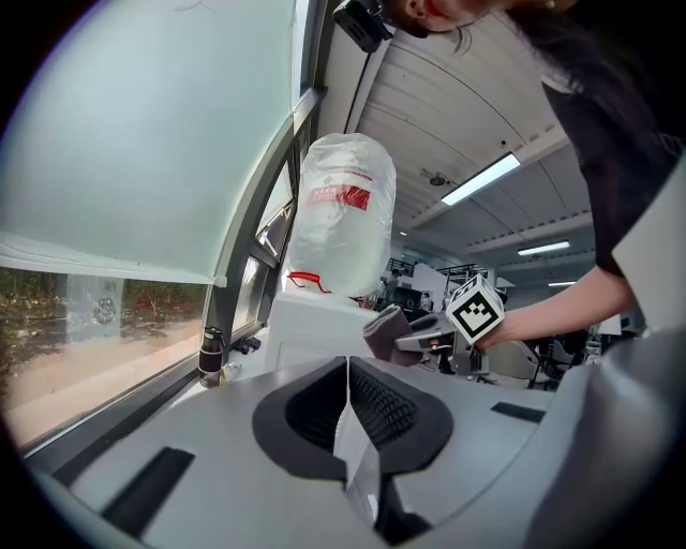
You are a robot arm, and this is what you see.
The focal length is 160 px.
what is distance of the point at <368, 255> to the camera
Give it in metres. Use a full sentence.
The camera sees the point at <368, 255> at a depth of 0.375m.
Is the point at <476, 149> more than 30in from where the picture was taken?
yes
